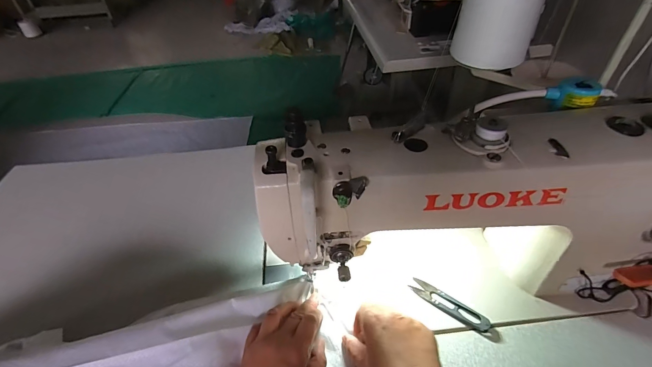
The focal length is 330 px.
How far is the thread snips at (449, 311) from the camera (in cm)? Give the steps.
Endpoints: (408, 285), (487, 332)
True span ≈ 11.6 cm
Apparent span = sqrt((487 - 408)^2 + (332 - 285)^2) = 92 px
Distance = focal length * true span / apparent span = 330 * 11.6 / 92 = 41.6 cm
